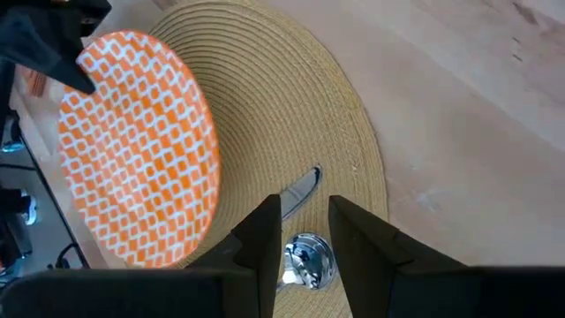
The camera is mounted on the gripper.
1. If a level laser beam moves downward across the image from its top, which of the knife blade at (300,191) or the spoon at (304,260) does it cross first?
The knife blade.
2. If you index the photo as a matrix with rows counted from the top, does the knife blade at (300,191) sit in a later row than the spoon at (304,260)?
No.
